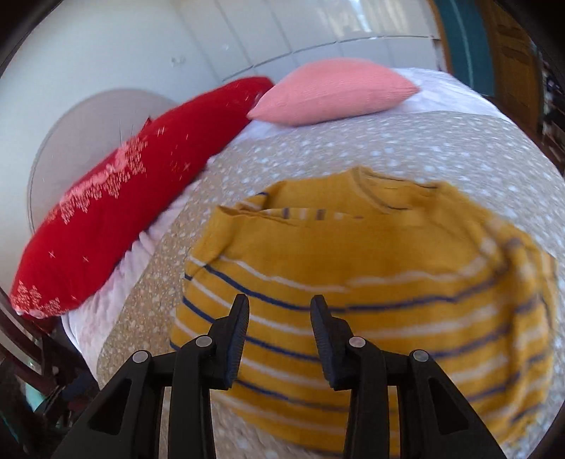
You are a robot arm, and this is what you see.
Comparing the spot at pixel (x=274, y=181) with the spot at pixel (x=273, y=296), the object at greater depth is the spot at pixel (x=274, y=181).
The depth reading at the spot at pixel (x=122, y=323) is 294 millimeters.
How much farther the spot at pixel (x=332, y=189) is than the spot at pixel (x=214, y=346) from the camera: 214 millimeters.
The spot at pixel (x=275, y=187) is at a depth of 319 millimeters.
